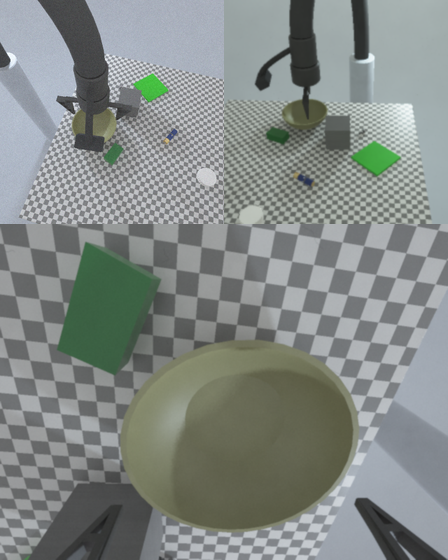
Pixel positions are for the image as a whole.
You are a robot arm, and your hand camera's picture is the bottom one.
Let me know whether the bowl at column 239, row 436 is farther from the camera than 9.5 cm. Yep.
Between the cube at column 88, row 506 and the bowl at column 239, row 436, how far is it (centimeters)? Roughly 11.2 cm.
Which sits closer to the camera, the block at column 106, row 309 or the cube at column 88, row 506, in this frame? The block.
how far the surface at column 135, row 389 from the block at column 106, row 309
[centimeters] Roughly 5.3 cm.
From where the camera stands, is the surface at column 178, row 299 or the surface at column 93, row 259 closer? The surface at column 93, row 259.
